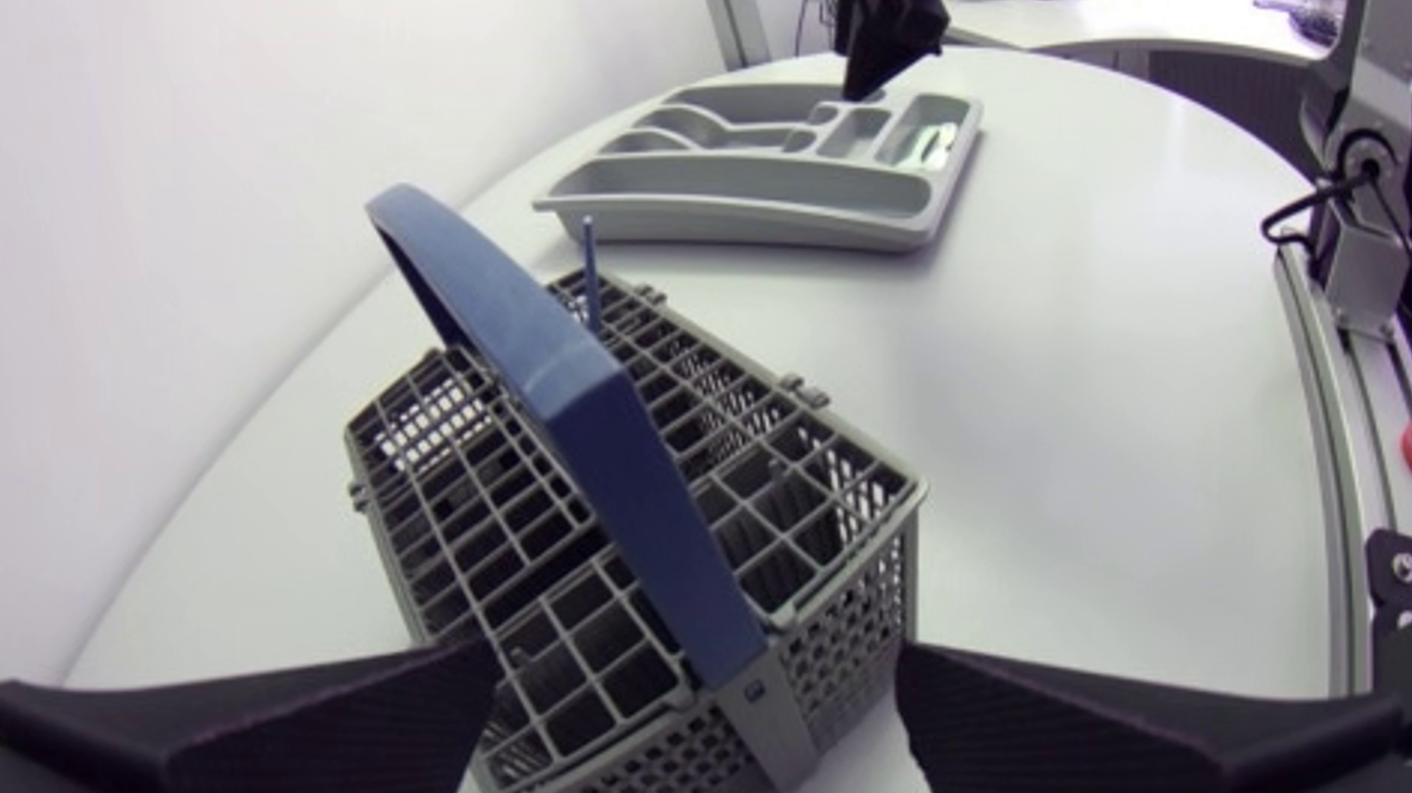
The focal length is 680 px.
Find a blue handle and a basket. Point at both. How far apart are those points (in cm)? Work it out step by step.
Blue handle: pixel (498, 318), depth ≈ 12.1 cm
Basket: pixel (656, 531), depth ≈ 13.0 cm
Difference in the image plane ≈ 5.0 cm
Depth difference = 13.0 - 12.1 = 0.9 cm
Distance = sqrt(difference in the image plane^2 + depth difference^2) = sqrt(5.0^2 + 0.9^2) = 5.1 cm
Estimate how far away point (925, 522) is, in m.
0.314
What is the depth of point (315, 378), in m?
0.606
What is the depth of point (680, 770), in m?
0.194
